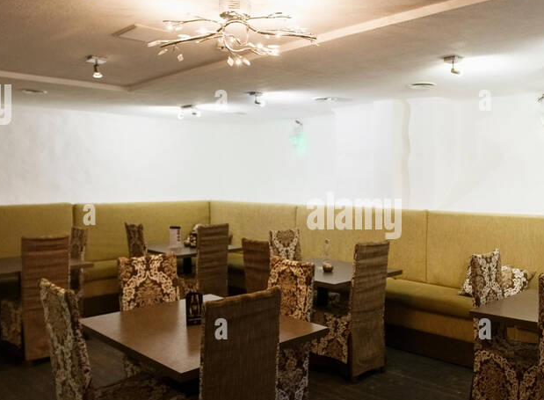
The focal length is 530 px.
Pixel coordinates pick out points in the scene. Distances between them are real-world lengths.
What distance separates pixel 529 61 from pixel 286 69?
1941mm

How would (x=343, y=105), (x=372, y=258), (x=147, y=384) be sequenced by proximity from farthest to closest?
1. (x=343, y=105)
2. (x=372, y=258)
3. (x=147, y=384)

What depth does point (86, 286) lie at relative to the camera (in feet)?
21.4

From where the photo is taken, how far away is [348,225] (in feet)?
20.6

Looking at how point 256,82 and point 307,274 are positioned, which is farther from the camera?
point 256,82

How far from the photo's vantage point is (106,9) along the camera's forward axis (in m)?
3.29

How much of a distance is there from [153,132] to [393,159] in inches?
149

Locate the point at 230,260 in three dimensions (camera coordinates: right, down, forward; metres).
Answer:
(-0.51, 0.83, 7.25)

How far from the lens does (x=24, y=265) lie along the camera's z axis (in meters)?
4.68

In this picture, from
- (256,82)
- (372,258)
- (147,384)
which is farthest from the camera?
(256,82)

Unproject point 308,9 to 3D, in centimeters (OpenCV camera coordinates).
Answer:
(23, -105, 312)

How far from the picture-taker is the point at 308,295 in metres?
3.26

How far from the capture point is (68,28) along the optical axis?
3732 millimetres

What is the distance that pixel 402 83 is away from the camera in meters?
5.11

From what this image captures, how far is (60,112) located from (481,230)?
5564 millimetres

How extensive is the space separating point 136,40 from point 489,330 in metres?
3.07

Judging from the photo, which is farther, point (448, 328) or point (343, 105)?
point (343, 105)

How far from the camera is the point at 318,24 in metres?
3.41

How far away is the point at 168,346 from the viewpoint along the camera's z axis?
2568mm

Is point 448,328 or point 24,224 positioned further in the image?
point 24,224

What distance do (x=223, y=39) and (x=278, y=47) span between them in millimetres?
655

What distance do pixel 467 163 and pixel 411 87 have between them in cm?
118

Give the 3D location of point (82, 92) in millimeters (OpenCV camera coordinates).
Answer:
(-1927, -1085, 6127)
